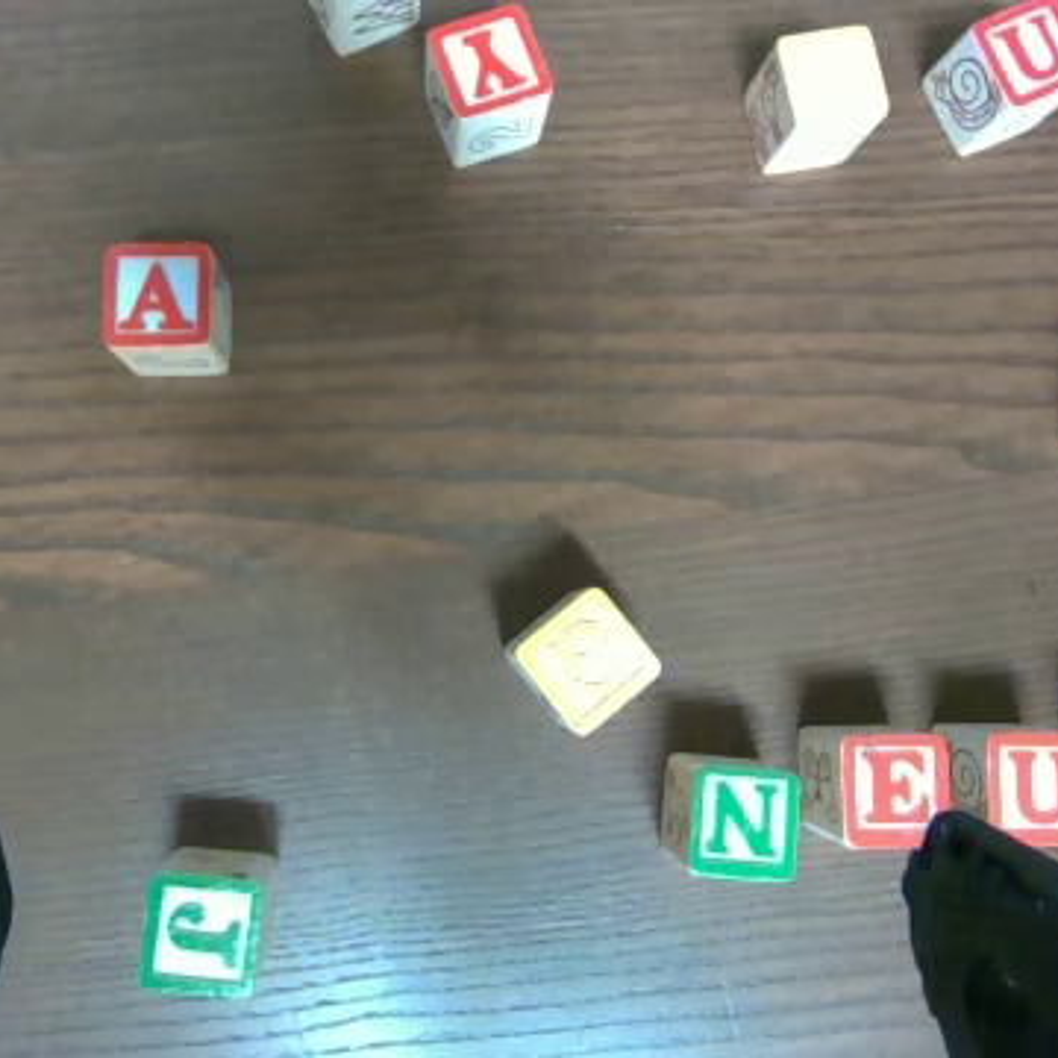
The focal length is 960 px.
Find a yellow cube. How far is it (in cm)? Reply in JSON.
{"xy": [583, 659], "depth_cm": 26.0}
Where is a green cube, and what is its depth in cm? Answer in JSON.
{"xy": [204, 927], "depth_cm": 24.8}
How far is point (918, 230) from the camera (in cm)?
31.1
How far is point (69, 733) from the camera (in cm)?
28.1
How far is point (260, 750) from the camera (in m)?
0.283
